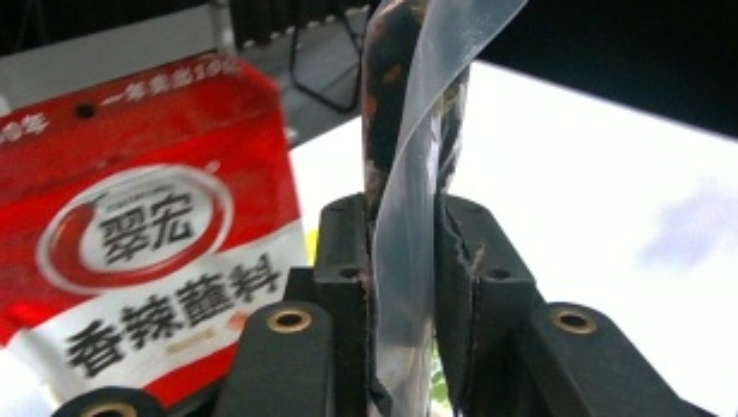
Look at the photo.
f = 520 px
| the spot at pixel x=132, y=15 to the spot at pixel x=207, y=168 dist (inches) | 70.7 |
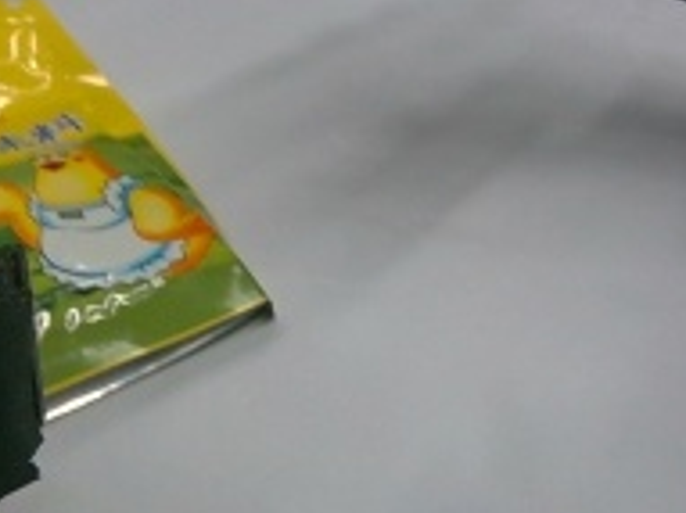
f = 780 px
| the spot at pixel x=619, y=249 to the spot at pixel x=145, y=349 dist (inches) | 7.6 |
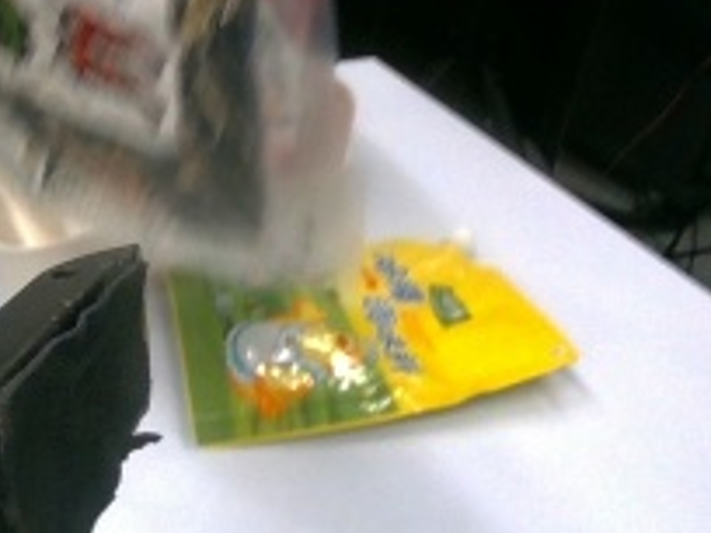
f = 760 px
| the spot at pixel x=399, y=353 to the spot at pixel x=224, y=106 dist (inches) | 9.0 |
